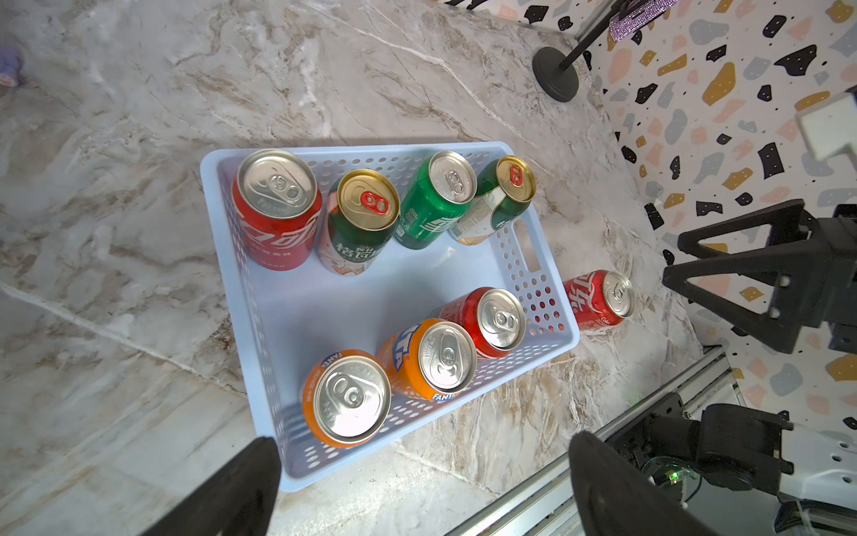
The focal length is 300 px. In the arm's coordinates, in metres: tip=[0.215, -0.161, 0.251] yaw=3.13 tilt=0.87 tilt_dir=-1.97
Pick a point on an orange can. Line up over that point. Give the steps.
Orange can: at (426, 358)
Going straight down, the gripper lands at: (346, 415)
Offset right in the image ≈ 0.061 m
Offset up in the image ≈ 0.037 m
Image right, in the arm's axes = (cos(yaw), sin(yaw)) = (cos(3.13), sin(3.13)) = (-1.000, 0.012)
Image up, in the arm's axes = (-sin(yaw), cos(yaw)) = (-0.012, -1.000)
Move = offset right × image right + offset up × image up = 0.061 × (-1.000, 0.012) + 0.037 × (-0.012, -1.000) = (-0.061, -0.036) m
Target = tip + move = (0.215, -0.161) + (-0.061, -0.036) = (0.154, -0.197) m
Distance to move = √((-0.061)² + (-0.036)²) = 0.071 m
Lined up before the move (within 0.02 m)? 0.071 ≥ 0.02, so no
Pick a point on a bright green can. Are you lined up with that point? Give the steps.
Bright green can: at (442, 192)
Going straight down, the gripper lands at: (346, 415)
Offset right in the image ≈ 0.074 m
Offset up in the image ≈ 0.180 m
Image right, in the arm's axes = (cos(yaw), sin(yaw)) = (cos(3.13), sin(3.13)) = (-1.000, 0.012)
Image up, in the arm's axes = (-sin(yaw), cos(yaw)) = (-0.012, -1.000)
Move = offset right × image right + offset up × image up = 0.074 × (-1.000, 0.012) + 0.180 × (-0.012, -1.000) = (-0.076, -0.179) m
Target = tip + move = (0.215, -0.161) + (-0.076, -0.179) = (0.139, -0.340) m
Distance to move = √((-0.076)² + (-0.179)²) = 0.194 m
Lined up (within 0.02 m)? 0.194 ≥ 0.02, so no
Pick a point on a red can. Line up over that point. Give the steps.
Red can: at (599, 293)
Going straight down, the gripper lands at: (346, 415)
Offset right in the image ≈ 0.282 m
Offset up in the image ≈ 0.113 m
Image right, in the arm's axes = (cos(yaw), sin(yaw)) = (cos(3.13), sin(3.13)) = (-1.000, 0.012)
Image up, in the arm's axes = (-sin(yaw), cos(yaw)) = (-0.012, -1.000)
Move = offset right × image right + offset up × image up = 0.282 × (-1.000, 0.012) + 0.113 × (-0.012, -1.000) = (-0.283, -0.110) m
Target = tip + move = (0.215, -0.161) + (-0.283, -0.110) = (-0.068, -0.271) m
Distance to move = √((-0.283)² + (-0.110)²) = 0.304 m
Lined up before the move (within 0.02 m)? 0.304 ≥ 0.02, so no
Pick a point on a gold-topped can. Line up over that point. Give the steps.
Gold-topped can: at (507, 179)
Going straight down, the gripper lands at: (346, 415)
Offset right in the image ≈ 0.153 m
Offset up in the image ≈ 0.214 m
Image right, in the arm's axes = (cos(yaw), sin(yaw)) = (cos(3.13), sin(3.13)) = (-1.000, 0.012)
Image up, in the arm's axes = (-sin(yaw), cos(yaw)) = (-0.012, -1.000)
Move = offset right × image right + offset up × image up = 0.153 × (-1.000, 0.012) + 0.214 × (-0.012, -1.000) = (-0.156, -0.212) m
Target = tip + move = (0.215, -0.161) + (-0.156, -0.212) = (0.059, -0.373) m
Distance to move = √((-0.156)² + (-0.212)²) = 0.263 m
Lined up before the move (within 0.02 m)? 0.263 ≥ 0.02, so no
